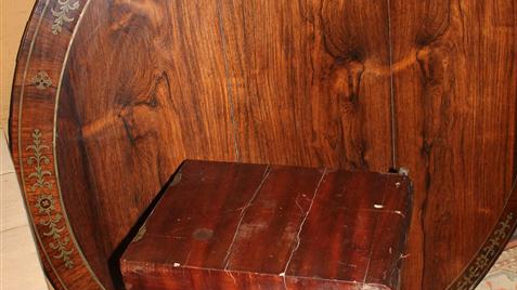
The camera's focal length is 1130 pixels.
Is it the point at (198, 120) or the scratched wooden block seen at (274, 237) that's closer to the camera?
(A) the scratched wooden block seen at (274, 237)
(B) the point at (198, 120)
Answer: A
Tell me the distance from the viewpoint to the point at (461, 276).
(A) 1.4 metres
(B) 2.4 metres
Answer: B
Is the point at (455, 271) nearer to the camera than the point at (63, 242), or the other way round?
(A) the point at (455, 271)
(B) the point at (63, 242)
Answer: B
